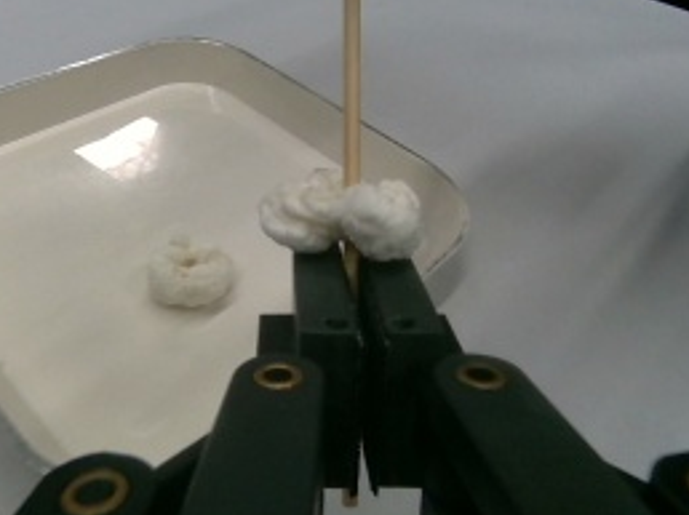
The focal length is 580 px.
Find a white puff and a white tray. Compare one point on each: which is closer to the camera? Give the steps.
White puff: pixel (188, 268), depth ≈ 16.2 cm
White tray: pixel (17, 193), depth ≈ 19.0 cm
Compare the depths: 16.2 < 19.0
Answer: white puff
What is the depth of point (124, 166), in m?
0.206
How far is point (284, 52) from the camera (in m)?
0.284
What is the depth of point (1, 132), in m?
0.203
